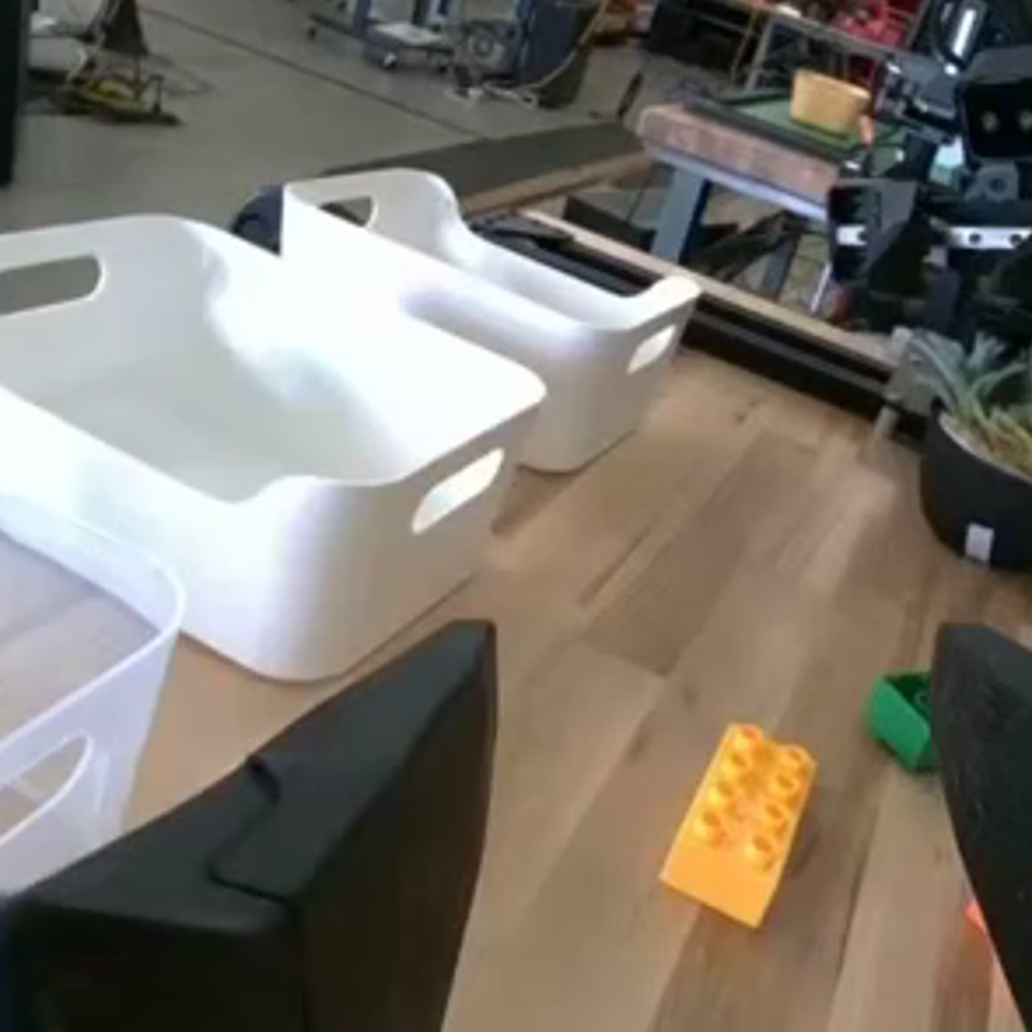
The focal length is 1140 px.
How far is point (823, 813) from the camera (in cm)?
37.8
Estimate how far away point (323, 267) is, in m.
0.55
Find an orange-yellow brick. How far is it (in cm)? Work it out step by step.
Pixel: (743, 820)
Edge pixels: (692, 799), (788, 842)
Span in pixels = sqrt((788 - 692)**2 + (842 - 799)**2) = 105 px
Physical span ~ 3.0 cm
Distance = focal length * physical span / span in pixels = 1140 * 3.0 / 105 = 32.6 cm
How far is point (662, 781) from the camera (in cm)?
36.9
